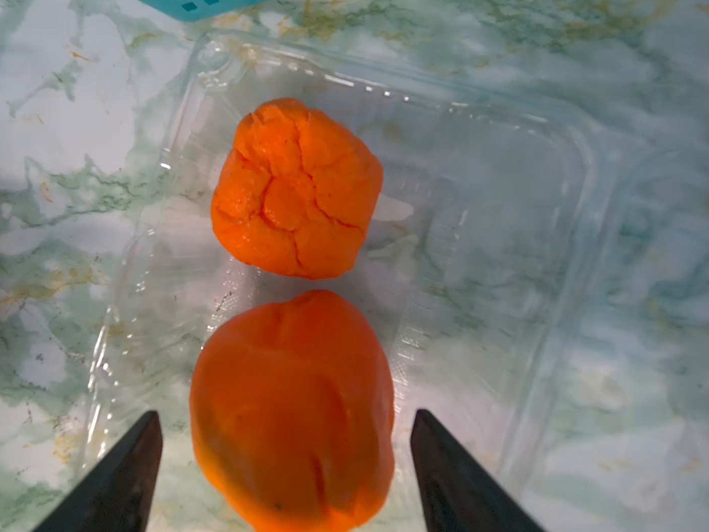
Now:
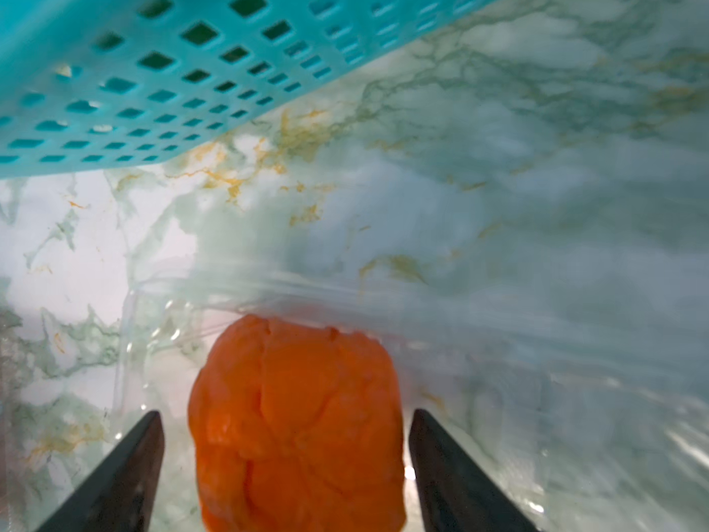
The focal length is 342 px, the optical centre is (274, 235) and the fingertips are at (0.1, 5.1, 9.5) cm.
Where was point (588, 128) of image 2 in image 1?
[525, 41]
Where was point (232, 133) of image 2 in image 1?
[258, 8]
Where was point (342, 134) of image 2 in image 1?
[355, 22]
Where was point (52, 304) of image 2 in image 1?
[41, 153]
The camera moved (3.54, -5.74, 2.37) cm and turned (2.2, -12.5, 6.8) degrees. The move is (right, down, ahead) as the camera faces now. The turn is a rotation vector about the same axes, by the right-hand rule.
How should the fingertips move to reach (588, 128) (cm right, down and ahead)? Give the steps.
Match in image 1: (525, 41)
Lens distortion: small
Corrected for the turn = (525, 41) rotated by (-2.2, 12.5, -6.8) degrees = (623, -18)
Shift in y = -18 - 128 = -146 px
Pixels from centre = -18 - 235 = -253 px
Depth = (focal length * move down - pixels from centre * move ahead) / shift = (342 * (-5.74) - (-253) * 2.37) / (-146) = (-1963.08 - (-599.61)) / (-146) = -1363.47 / (-146) = 9.3 cm
Right of the camera ≈ 8.6 cm
Down from the camera ≈ -2.7 cm
From the fingertips = (right, down, depth) - fingertips = (8.6, -2.7, 9.3) - (0.1, 5.1, 9.5) = (8.5, -7.8, -0.2) cm
Between the fingers? no
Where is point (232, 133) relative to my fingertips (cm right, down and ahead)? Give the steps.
Match in image 1: (258, 8)
Lens distortion: small, but non-square pixels can throw off triangulation
Estimated depth ≈ 14.7 cm
Right of the camera ≈ -1.9 cm
Down from the camera ≈ -4.1 cm
From the fingertips = (right, down, depth) - fingertips = (-1.9, -4.1, 14.7) - (0.1, 5.1, 9.5) = (-2.0, -9.2, 5.2) cm
Between the fingers? no
